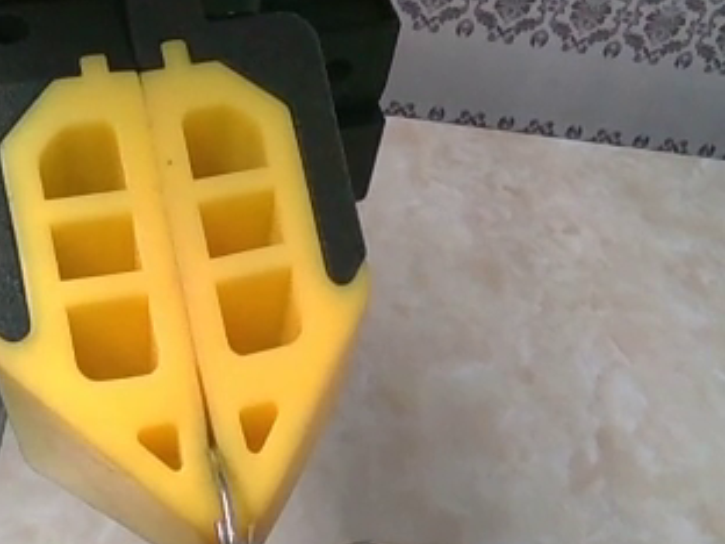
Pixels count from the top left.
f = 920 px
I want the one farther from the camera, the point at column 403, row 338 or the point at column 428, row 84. The point at column 428, row 84, it's more distant.
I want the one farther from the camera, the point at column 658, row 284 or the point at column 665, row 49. The point at column 665, row 49, it's more distant.
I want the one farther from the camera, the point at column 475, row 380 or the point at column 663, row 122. The point at column 663, row 122, it's more distant.
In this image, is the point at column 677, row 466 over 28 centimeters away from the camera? yes
